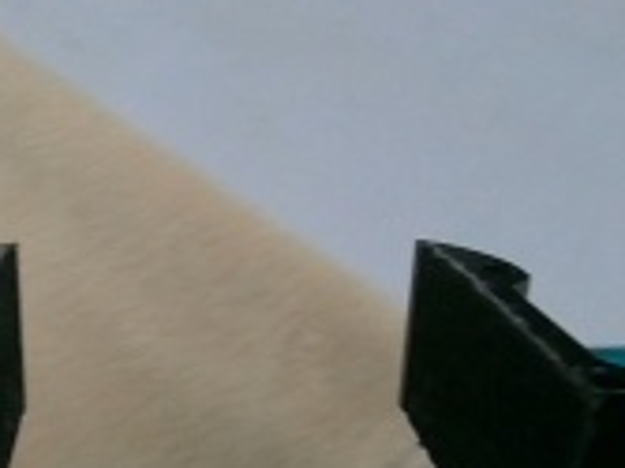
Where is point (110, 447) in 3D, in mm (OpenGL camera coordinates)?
(-39, -41, -151)

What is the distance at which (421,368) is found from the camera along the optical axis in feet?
0.348

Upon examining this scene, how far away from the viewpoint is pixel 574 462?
7.7 centimetres

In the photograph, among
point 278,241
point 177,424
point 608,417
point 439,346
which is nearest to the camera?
point 608,417

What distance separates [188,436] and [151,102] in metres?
0.089

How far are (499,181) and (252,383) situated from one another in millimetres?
78

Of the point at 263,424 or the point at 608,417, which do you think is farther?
the point at 263,424

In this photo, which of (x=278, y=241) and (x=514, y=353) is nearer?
(x=514, y=353)

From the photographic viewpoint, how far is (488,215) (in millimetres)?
195

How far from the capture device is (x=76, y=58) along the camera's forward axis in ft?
0.691

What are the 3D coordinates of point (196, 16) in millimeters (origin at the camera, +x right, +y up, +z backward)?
(-32, 59, -224)

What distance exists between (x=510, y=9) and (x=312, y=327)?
0.114 m

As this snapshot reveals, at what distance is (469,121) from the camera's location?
0.211 metres

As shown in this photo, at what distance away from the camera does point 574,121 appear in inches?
8.45

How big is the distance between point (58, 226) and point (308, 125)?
0.066m

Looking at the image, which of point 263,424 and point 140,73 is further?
point 140,73

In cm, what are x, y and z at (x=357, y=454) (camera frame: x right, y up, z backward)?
(0.8, -4.2, -15.8)

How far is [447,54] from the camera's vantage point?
0.225 m

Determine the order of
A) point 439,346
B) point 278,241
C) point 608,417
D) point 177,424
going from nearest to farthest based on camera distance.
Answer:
point 608,417 < point 439,346 < point 177,424 < point 278,241

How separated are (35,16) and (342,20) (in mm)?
84

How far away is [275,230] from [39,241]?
5.3 centimetres

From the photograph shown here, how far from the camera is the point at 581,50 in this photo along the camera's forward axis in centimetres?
23.0

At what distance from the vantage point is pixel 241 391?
0.532 feet
